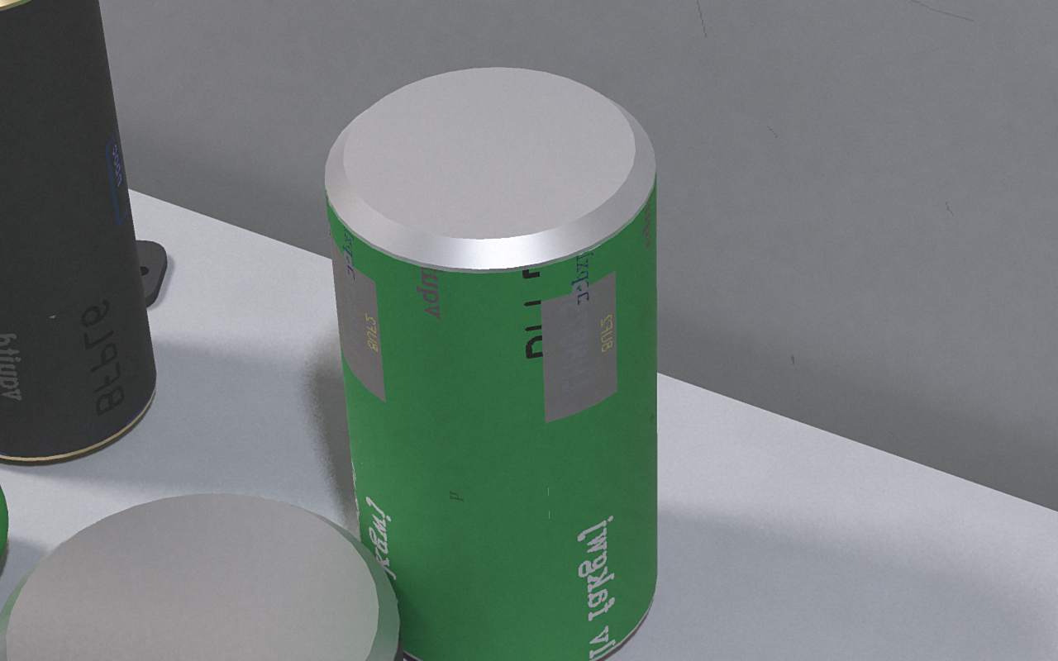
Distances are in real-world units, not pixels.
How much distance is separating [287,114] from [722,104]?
0.135 meters

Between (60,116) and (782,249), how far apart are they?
0.175 m

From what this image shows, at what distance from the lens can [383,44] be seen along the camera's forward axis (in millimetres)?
690

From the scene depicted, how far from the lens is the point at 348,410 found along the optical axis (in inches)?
22.87

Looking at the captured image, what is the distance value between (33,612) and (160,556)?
1.16 inches

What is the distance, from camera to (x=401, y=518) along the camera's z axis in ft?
1.893

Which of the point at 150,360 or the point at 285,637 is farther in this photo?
the point at 150,360

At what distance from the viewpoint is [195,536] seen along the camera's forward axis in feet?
1.938

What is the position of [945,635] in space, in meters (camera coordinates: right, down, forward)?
(0.092, 0.067, 0.610)

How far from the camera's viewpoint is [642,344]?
56.1 centimetres

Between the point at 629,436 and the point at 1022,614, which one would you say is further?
the point at 1022,614

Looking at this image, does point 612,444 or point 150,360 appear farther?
point 150,360

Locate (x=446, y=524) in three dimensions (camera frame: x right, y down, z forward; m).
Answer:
(-0.017, 0.040, 0.570)

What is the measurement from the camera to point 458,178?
54.0 centimetres

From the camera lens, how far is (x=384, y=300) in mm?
539

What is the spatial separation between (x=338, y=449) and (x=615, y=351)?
0.131m

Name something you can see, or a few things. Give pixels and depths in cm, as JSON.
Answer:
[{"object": "can", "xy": [501, 360], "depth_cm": 53.9}]

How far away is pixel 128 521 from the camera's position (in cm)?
59.5
